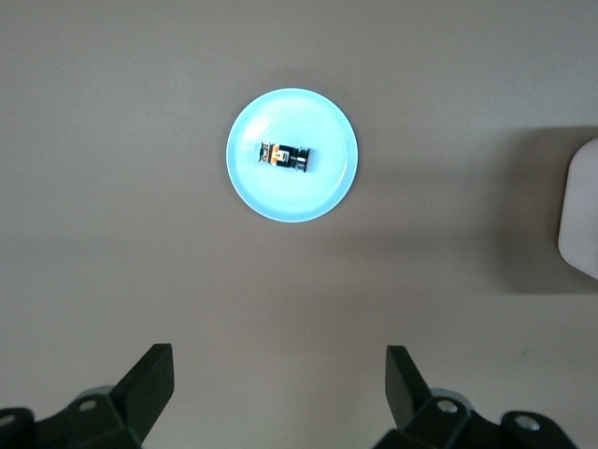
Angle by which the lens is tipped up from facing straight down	12 degrees
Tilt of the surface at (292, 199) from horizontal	1 degree
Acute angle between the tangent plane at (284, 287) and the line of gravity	90 degrees
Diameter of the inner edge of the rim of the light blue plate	17 cm
